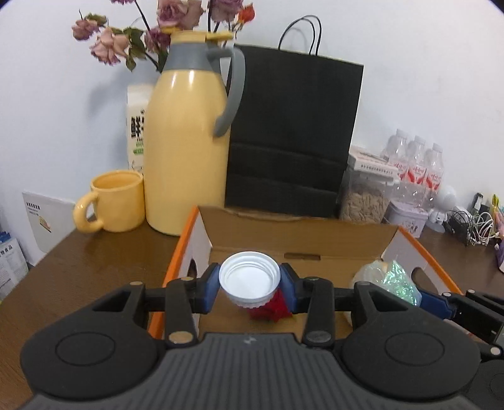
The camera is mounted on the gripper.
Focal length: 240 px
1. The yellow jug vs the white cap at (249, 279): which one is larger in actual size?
yellow jug
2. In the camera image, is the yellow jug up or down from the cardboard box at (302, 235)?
up
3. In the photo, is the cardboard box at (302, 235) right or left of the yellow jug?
right
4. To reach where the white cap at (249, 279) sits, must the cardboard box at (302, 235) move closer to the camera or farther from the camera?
closer
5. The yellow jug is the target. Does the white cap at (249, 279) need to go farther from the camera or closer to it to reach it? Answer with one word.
farther
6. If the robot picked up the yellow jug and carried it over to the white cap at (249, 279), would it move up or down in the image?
down
